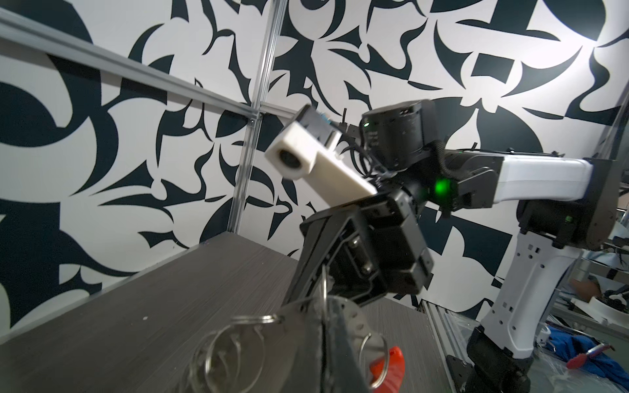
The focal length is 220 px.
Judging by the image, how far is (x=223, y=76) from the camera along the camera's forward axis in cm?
62.4

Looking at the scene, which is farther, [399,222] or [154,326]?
[154,326]

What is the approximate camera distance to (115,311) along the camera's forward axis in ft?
1.33

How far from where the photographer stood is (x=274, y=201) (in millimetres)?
832

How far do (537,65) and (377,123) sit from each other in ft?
2.34

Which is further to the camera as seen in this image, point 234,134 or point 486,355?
point 234,134

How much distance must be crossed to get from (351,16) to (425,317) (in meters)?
0.90

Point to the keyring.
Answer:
(265, 320)

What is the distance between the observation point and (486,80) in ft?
2.08

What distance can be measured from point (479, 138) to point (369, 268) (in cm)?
68.5

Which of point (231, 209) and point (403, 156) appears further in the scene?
point (231, 209)

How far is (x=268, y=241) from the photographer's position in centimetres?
85.4

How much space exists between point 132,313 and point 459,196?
0.57 metres

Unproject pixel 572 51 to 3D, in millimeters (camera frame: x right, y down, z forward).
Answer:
(667, -341, 584)

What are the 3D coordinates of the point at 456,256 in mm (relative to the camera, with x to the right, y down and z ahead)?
(426, 206, 699)

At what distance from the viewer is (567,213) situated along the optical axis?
329 millimetres

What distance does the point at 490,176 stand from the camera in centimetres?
23.2

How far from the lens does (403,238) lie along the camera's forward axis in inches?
5.96
